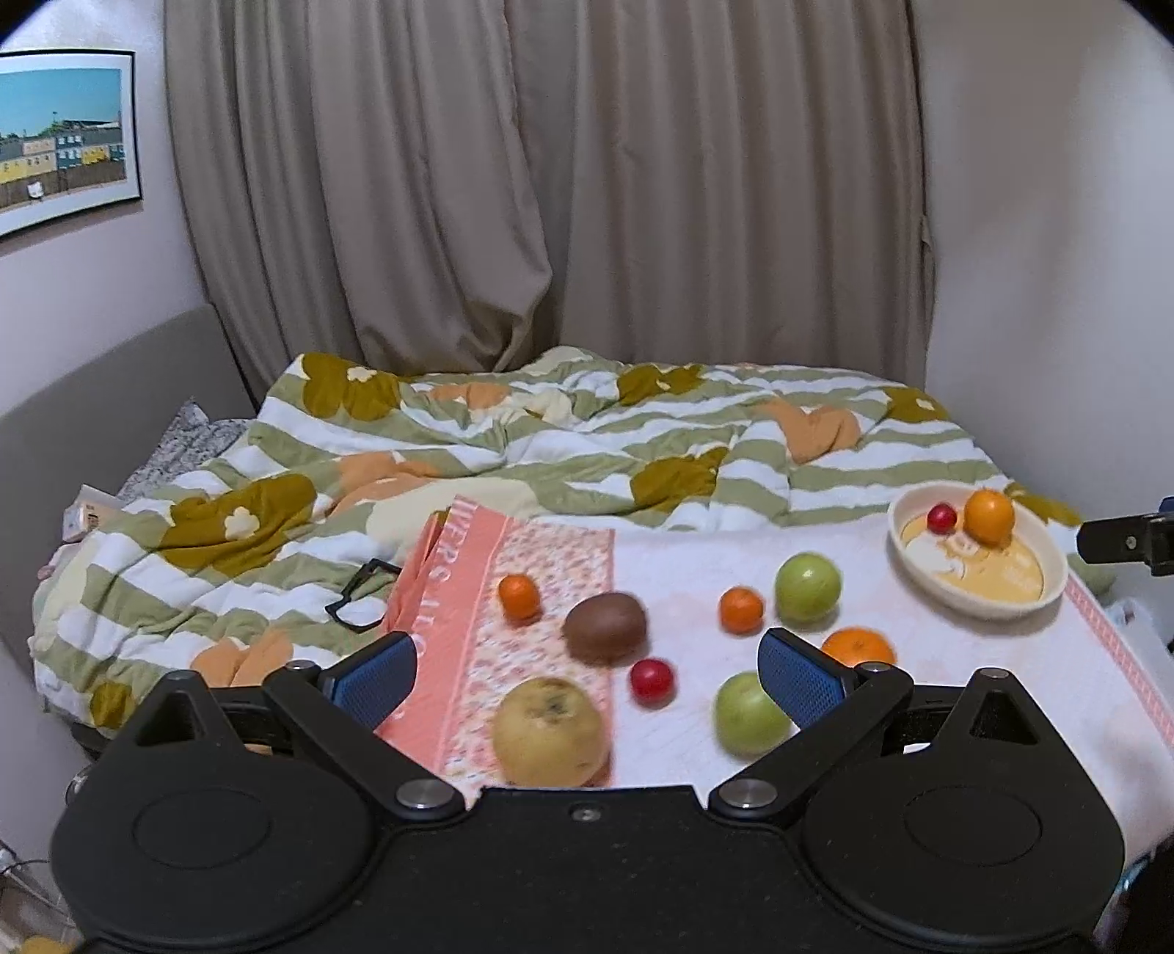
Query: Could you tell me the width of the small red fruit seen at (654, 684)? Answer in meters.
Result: Edge to edge, the small red fruit seen at (654, 684) spans 0.031 meters.
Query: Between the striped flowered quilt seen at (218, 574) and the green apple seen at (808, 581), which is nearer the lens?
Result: Out of the green apple seen at (808, 581) and the striped flowered quilt seen at (218, 574), closest to the camera is the green apple.
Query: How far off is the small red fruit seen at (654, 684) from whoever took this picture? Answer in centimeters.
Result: The camera is separated from the small red fruit seen at (654, 684) by 35.4 centimeters.
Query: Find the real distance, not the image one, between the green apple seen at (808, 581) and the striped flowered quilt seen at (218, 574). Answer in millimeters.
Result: Straight-line distance, the green apple seen at (808, 581) to the striped flowered quilt seen at (218, 574): 898 millimeters.
